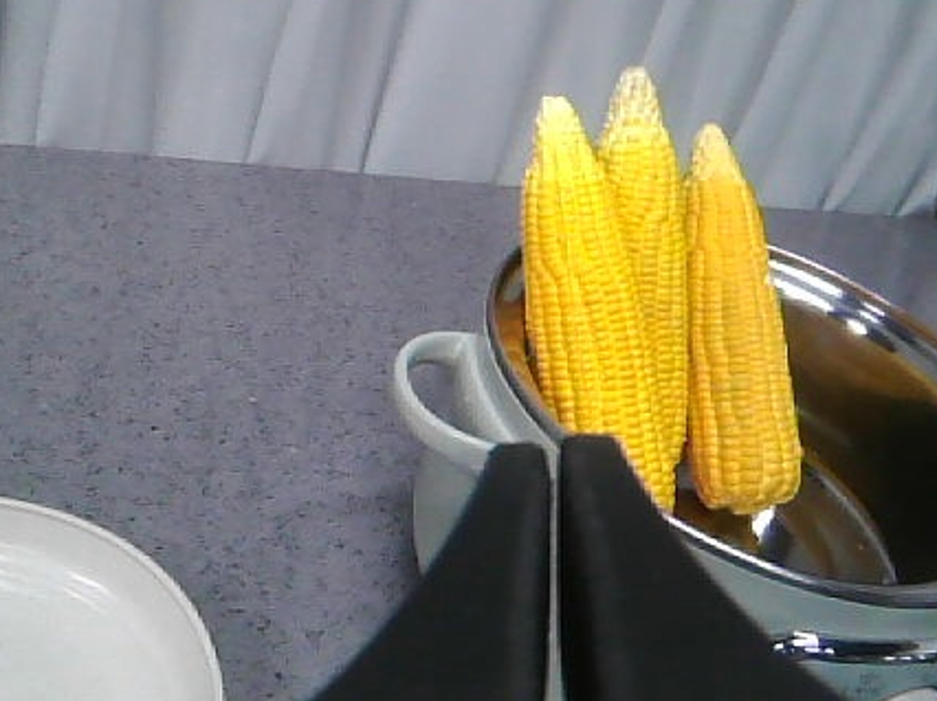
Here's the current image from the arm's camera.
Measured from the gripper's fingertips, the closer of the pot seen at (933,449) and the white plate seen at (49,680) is the white plate.
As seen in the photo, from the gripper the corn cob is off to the right.
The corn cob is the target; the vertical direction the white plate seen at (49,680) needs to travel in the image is up.
